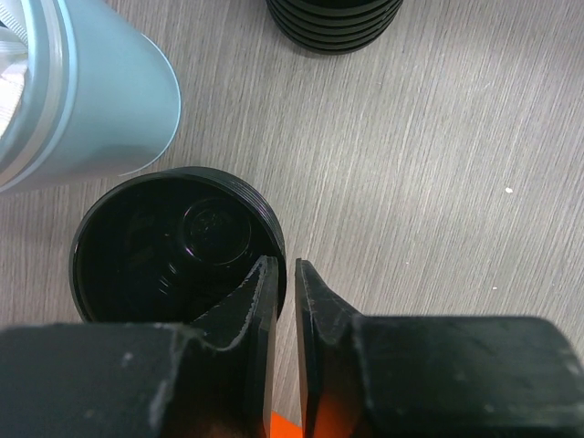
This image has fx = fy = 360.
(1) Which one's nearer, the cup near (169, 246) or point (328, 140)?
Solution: The cup near (169, 246)
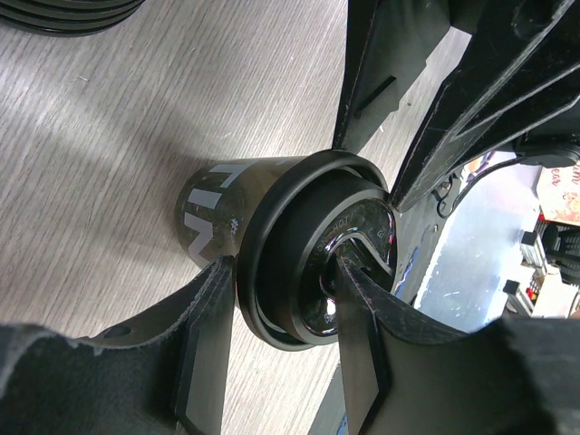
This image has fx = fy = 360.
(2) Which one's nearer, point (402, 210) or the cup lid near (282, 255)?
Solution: The cup lid near (282, 255)
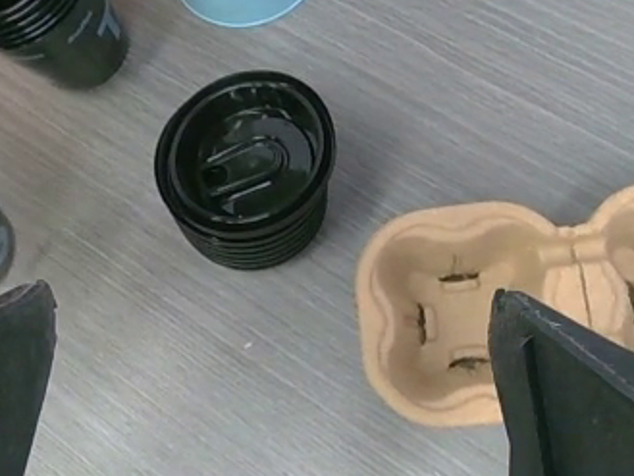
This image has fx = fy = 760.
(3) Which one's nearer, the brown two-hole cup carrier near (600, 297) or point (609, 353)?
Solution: Point (609, 353)
